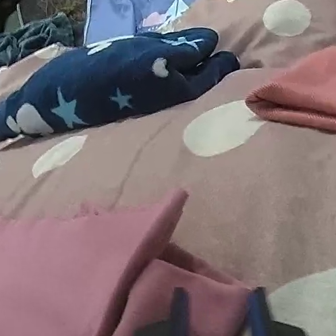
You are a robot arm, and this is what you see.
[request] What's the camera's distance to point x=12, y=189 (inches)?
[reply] Estimated at 14.4 in.
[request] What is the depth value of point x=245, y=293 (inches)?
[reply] Looks like 5.2 in.
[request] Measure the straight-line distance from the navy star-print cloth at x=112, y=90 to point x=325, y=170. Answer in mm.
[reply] Just about 268 mm.
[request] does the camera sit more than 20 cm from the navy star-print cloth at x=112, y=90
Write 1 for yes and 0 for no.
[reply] 1
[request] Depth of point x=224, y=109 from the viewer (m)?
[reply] Estimated at 0.274 m.
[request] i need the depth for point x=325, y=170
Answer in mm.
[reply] It's about 174 mm away.
